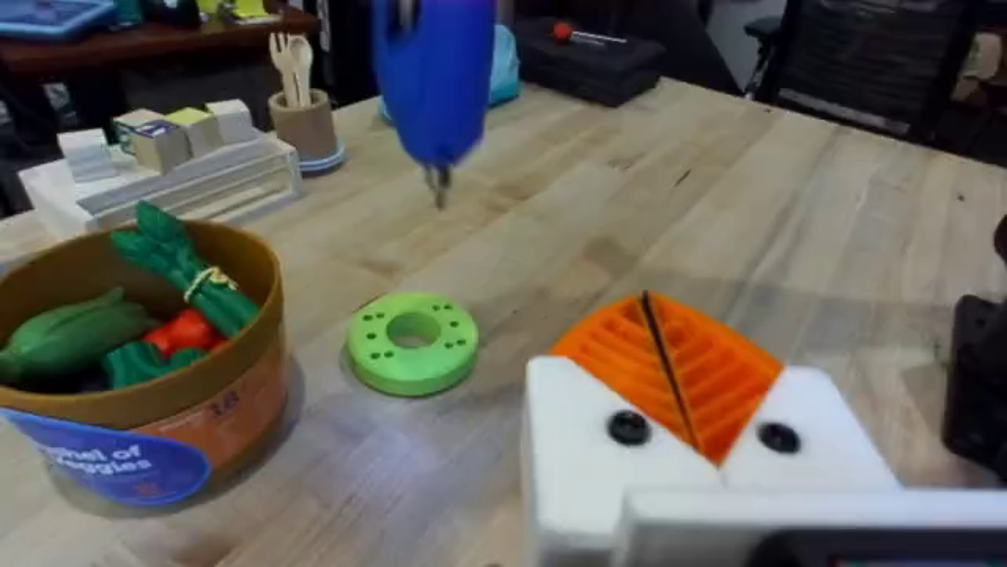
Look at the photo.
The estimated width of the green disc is 8.5 centimetres.
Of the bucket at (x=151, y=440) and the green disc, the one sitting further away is the green disc.
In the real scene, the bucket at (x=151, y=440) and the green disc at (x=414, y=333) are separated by 18.4 centimetres, point to point.
